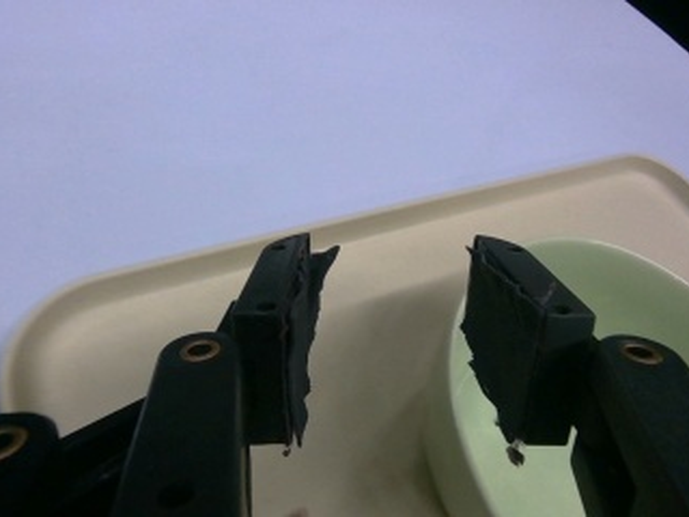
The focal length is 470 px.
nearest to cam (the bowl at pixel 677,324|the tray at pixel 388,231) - The bowl.
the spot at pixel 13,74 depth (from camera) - 24.1 cm.
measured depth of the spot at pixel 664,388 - 6.2 cm.
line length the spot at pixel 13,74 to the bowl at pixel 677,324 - 32.3 cm.
